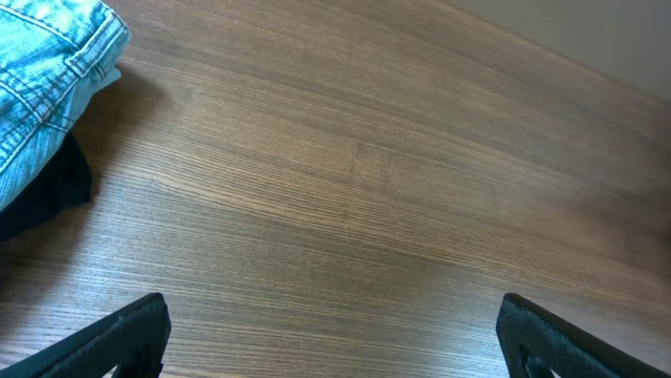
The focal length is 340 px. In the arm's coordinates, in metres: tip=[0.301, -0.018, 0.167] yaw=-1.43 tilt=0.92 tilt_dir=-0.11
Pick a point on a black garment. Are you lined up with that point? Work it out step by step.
Black garment: pixel (59, 189)
Spot straight below the gripper: (258, 330)
Gap right in the image ≈ -0.142 m
Gap up in the image ≈ 0.083 m
Image right, in the arm's axes = (cos(yaw), sin(yaw)) = (cos(-1.43), sin(-1.43)) = (0.140, -0.990)
Image up, in the arm's axes = (-sin(yaw), cos(yaw)) = (0.990, 0.140)
Move = gap right × image right + gap up × image up = -0.142 × (0.140, -0.990) + 0.083 × (0.990, 0.140) = (0.062, 0.152) m
Goal = tip + move = (0.301, -0.018) + (0.062, 0.152) = (0.363, 0.134) m
Length of the move = √(0.062² + 0.152²) = 0.164 m
Lined up (within 0.02 m)? 0.164 ≥ 0.02, so no
